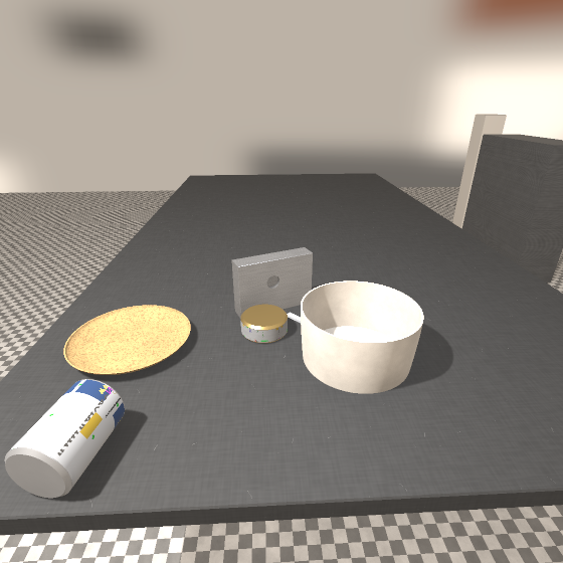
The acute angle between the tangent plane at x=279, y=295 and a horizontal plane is 90 degrees.
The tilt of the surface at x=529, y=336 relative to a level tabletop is 0 degrees.
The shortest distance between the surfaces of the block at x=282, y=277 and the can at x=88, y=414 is 285 millimetres.
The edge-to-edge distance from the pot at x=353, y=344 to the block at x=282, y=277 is 97 millimetres.
